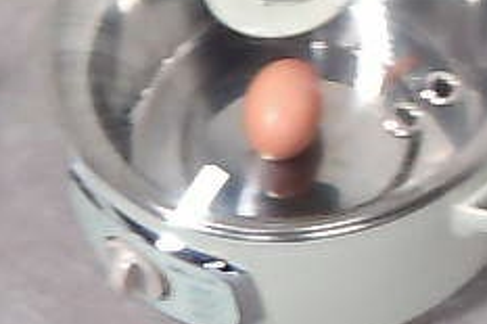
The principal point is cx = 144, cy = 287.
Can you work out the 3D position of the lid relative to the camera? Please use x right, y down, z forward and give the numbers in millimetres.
(13, -159, 535)
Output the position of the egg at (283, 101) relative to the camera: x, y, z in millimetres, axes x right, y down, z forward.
(72, -96, 486)
